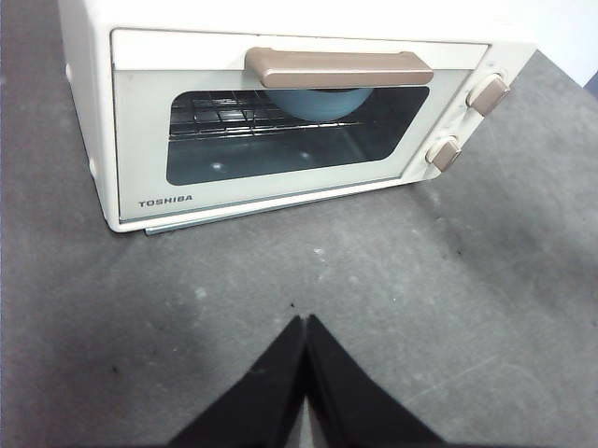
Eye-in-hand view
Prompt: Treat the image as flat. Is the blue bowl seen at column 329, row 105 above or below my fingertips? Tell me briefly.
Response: In the image, the blue bowl seen at column 329, row 105 is above the fingertips.

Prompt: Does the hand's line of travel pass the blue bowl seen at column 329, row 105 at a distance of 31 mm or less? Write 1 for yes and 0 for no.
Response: 0

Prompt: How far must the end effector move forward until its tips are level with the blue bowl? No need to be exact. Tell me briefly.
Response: About 257 mm along the axis.

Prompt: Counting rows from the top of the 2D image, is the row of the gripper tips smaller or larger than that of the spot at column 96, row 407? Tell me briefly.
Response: The row number is smaller for the gripper tips.

